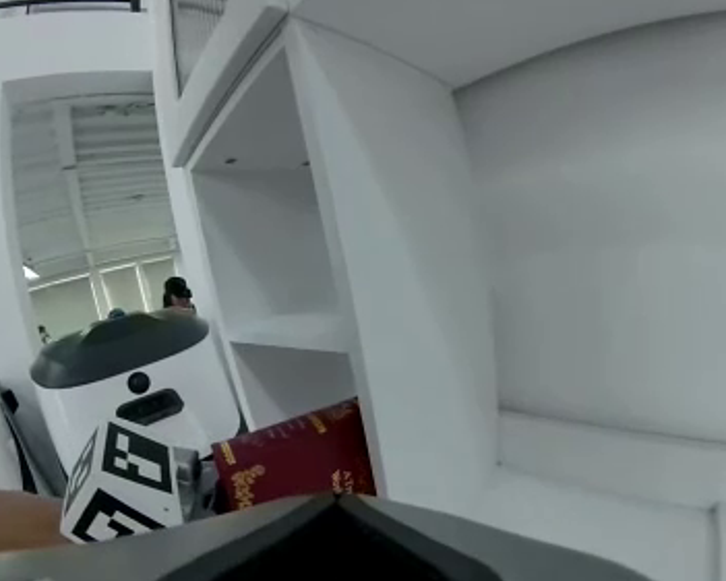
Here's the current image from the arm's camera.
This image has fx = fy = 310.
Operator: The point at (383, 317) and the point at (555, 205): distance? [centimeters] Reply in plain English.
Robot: Roughly 23.5 centimetres.
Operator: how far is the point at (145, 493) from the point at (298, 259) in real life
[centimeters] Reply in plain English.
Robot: Approximately 39.3 centimetres.
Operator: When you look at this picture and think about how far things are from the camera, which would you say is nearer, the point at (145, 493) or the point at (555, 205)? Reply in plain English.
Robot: It's the point at (145, 493).
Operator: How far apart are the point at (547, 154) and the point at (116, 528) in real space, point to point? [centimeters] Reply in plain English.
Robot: Best guess: 48.7 centimetres.
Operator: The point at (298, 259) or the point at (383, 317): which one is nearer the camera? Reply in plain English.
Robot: The point at (383, 317), it seems.
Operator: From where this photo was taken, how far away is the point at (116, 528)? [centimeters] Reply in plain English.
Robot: The point at (116, 528) sits about 12.4 centimetres away.
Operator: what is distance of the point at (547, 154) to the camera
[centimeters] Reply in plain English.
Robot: About 30.7 centimetres.
